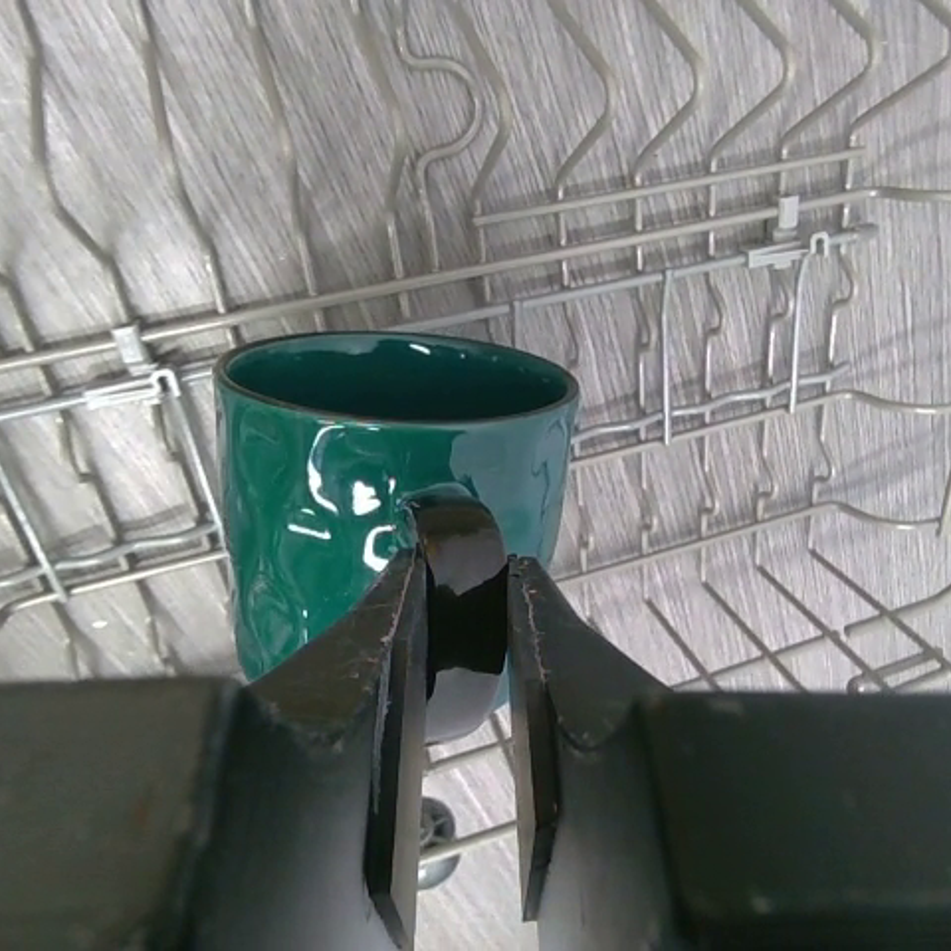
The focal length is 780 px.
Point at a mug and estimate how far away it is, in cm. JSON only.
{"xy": [349, 430], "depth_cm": 15.7}
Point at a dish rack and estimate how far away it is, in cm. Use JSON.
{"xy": [757, 236], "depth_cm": 29.3}
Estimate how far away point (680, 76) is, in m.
0.257
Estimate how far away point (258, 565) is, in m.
0.178
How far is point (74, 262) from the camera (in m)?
0.230
